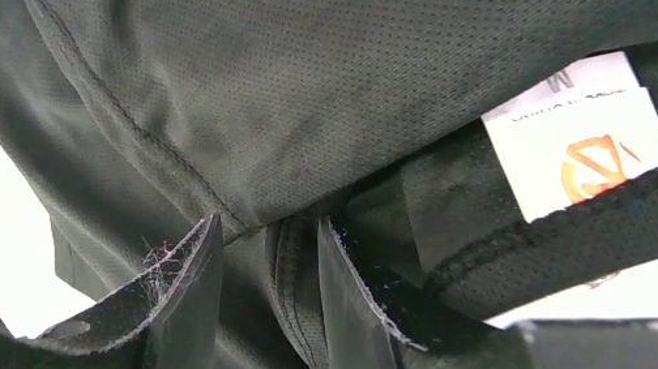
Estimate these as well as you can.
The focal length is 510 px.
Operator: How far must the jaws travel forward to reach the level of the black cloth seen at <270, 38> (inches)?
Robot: 0.7 in
